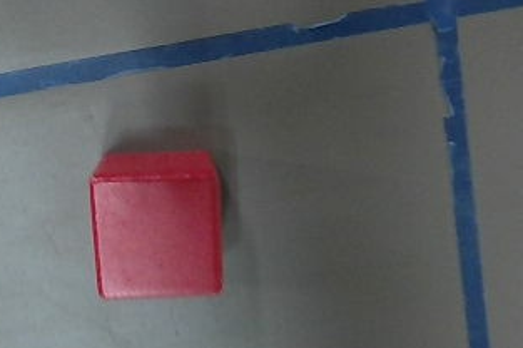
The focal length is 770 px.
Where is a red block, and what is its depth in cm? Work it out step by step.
Pixel: (157, 199)
Edge pixels: (93, 227), (219, 222)
Size in the image = √((219 − 93)² + (227 − 222)²) = 126 px
Actual size ≈ 4.8 cm
Depth = focal length × actual size ÷ size in the image = 770 × 4.8 ÷ 126 = 29.3 cm
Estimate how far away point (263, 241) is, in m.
0.351
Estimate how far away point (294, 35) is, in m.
0.329
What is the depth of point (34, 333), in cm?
35.9
